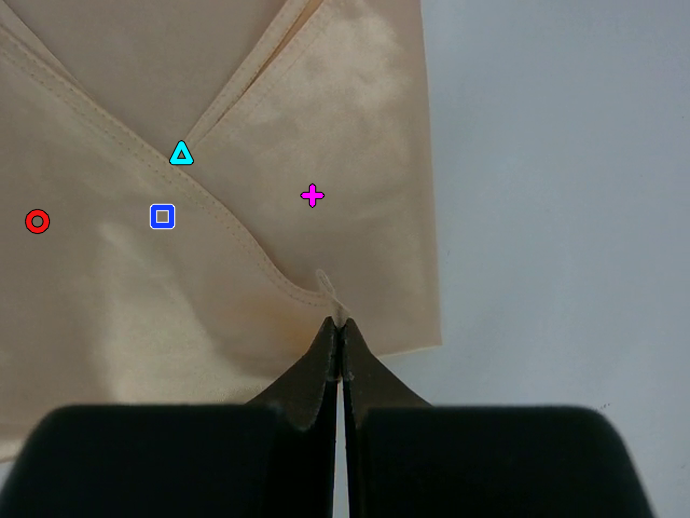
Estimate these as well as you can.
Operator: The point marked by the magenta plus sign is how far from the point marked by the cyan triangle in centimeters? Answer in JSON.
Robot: {"result_cm": 5.6}
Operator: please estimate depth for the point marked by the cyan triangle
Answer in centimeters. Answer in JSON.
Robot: {"result_cm": 16.7}
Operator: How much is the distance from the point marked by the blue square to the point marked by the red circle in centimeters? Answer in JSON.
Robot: {"result_cm": 4.4}
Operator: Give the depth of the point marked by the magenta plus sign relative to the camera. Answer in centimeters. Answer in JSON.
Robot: {"result_cm": 18.6}
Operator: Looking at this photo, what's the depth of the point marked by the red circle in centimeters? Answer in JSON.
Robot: {"result_cm": 15.5}
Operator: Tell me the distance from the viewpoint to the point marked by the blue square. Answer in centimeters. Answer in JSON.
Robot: {"result_cm": 16.6}
